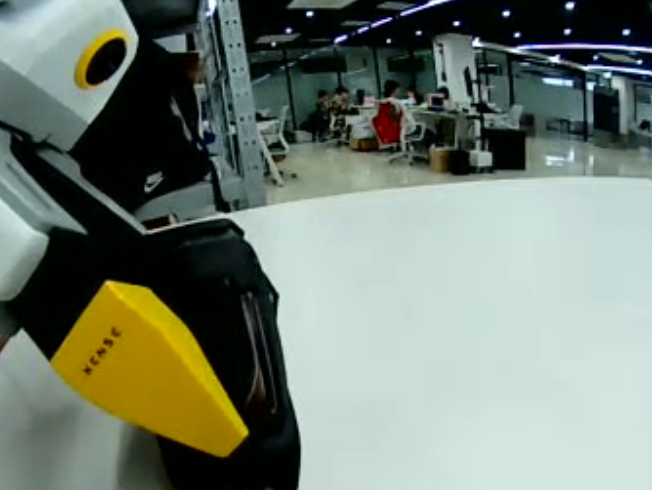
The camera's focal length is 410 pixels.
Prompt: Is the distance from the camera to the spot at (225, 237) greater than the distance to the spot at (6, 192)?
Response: yes

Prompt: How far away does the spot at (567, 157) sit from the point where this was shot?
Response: 465.1 centimeters

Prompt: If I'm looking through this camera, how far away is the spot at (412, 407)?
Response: 16.8 centimeters

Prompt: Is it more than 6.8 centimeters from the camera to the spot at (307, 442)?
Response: yes

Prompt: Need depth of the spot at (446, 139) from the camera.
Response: 471.8 centimeters

